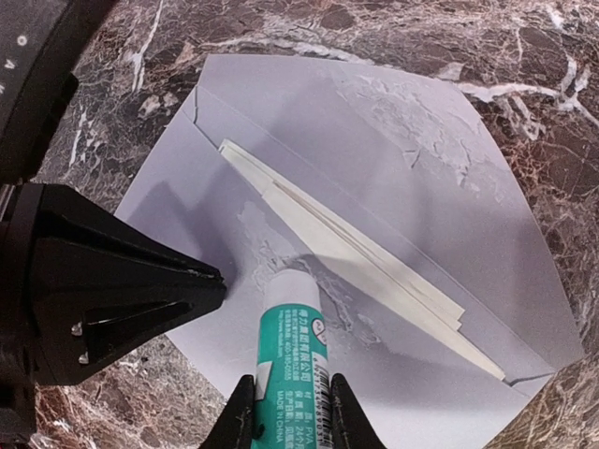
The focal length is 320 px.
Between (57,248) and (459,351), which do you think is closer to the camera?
(57,248)

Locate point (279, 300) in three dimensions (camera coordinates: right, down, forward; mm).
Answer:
(-4, 26, 107)

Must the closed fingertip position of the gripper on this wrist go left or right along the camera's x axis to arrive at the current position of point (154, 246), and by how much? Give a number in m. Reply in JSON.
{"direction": "left", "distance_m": 0.051}

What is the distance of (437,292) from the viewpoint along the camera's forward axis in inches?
4.49

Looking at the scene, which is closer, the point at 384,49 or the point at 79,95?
the point at 384,49

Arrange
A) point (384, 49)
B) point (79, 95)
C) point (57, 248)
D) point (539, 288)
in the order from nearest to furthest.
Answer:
point (57, 248), point (539, 288), point (384, 49), point (79, 95)

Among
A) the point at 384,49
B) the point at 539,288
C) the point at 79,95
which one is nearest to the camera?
the point at 539,288

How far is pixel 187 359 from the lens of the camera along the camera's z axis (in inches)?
5.83

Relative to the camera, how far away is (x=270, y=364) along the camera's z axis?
87 mm

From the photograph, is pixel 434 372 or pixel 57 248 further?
pixel 434 372

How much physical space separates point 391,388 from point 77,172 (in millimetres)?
221

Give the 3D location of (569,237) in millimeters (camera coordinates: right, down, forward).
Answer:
(116, 5, 98)

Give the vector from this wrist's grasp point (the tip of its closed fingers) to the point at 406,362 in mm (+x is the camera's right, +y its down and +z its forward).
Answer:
(46, 4, 23)

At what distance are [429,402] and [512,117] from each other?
0.12m

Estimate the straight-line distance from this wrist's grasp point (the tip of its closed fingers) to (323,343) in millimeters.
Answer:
18

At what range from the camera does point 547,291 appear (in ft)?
0.33

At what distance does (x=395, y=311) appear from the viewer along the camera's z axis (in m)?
0.12

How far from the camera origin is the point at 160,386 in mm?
154

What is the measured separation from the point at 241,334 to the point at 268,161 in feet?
0.26

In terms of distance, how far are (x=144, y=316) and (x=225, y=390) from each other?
2.20 inches

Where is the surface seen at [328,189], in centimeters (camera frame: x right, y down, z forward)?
(1.5, -1.4, 12.8)

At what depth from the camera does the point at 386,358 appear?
119 mm

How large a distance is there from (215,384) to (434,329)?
0.10 metres

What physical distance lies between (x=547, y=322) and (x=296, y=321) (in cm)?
10.5

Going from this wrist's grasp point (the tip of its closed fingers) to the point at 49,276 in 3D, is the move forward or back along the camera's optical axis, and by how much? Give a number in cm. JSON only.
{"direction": "back", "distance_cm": 2.3}

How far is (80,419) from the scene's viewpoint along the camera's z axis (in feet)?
0.59

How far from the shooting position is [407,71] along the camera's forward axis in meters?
0.12
